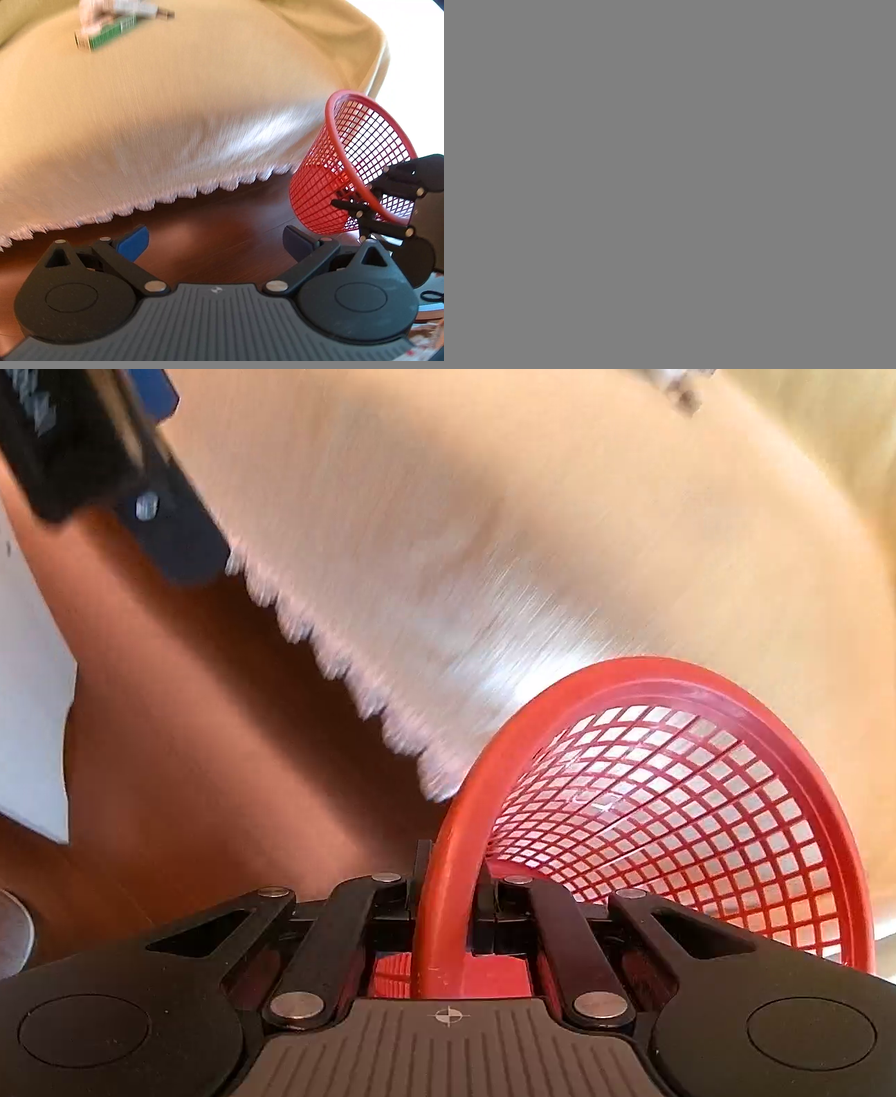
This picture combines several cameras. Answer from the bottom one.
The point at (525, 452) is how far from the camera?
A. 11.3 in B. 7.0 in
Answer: A
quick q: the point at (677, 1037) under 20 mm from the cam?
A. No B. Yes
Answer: A
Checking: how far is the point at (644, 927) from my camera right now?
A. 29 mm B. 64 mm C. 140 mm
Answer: B
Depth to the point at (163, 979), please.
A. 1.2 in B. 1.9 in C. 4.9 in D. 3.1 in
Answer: B
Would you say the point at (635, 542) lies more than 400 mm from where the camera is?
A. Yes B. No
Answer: B
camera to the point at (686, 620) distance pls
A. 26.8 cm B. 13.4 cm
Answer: A
